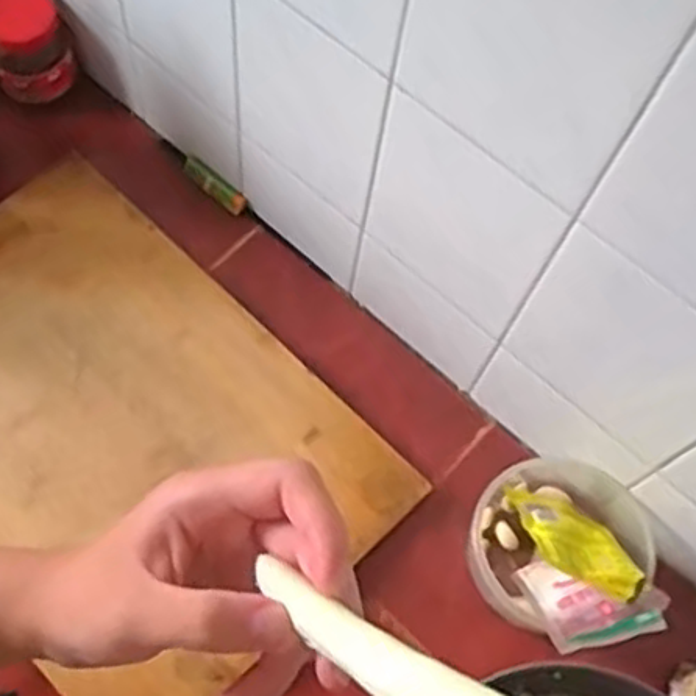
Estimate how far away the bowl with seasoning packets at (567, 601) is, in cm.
74.1
